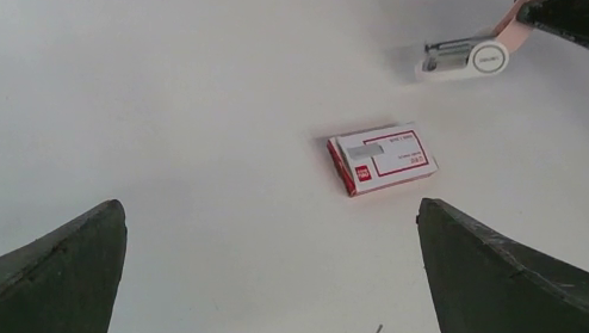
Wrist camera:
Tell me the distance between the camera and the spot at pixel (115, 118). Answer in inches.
Roughly 12 in from the viewpoint.
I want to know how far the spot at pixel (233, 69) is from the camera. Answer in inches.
Roughly 14 in.
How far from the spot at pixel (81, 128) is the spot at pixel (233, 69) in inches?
The distance is about 4 in.
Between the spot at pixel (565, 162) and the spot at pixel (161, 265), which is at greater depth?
I'd go with the spot at pixel (565, 162).
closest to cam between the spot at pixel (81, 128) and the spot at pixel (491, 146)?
The spot at pixel (81, 128) is closest.
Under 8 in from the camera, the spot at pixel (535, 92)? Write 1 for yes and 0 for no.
0
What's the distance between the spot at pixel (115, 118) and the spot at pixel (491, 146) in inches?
Somewhere around 11 in.
